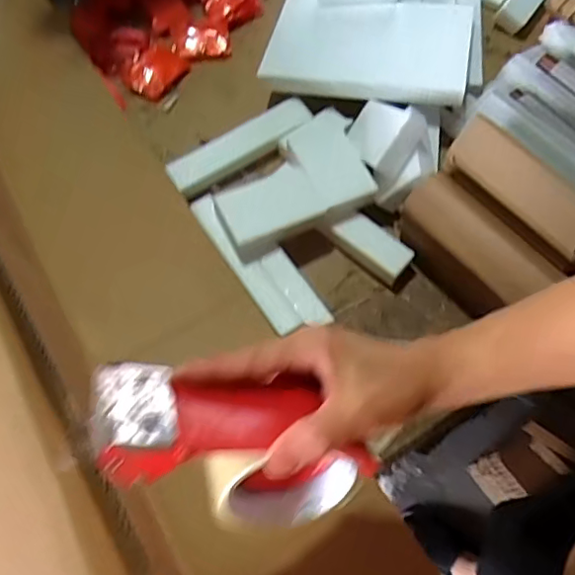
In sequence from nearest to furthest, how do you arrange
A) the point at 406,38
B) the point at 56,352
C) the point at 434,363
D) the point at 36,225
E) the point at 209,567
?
the point at 434,363, the point at 209,567, the point at 56,352, the point at 36,225, the point at 406,38

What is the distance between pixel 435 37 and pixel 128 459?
69.9cm

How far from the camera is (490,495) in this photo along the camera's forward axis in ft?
3.927

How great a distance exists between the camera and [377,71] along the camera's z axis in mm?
785

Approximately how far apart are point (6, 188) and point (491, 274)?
56.8 cm

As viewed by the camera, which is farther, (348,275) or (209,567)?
(348,275)

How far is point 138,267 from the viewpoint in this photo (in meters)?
0.662

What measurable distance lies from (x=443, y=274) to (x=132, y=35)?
53.9 cm

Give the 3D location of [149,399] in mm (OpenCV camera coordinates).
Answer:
(-73, 60, 306)

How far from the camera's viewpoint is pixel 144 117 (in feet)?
2.568

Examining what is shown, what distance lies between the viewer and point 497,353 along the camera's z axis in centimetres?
35.1

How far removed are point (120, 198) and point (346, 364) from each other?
1.481 ft

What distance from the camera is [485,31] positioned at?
827mm

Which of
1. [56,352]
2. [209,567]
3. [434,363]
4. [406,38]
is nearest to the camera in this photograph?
[434,363]

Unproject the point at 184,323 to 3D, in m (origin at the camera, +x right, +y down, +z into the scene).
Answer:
(-0.113, 0.040, 0.633)

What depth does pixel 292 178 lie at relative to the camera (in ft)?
2.230

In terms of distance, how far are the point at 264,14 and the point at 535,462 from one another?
0.875 m

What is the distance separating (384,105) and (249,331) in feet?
1.044

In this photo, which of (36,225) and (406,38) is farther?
(406,38)

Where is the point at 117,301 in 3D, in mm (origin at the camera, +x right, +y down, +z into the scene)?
(-191, 16, 645)

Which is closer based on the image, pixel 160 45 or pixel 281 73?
pixel 281 73

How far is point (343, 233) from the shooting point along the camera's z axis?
2.211 feet

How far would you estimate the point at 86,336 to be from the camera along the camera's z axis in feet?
2.031
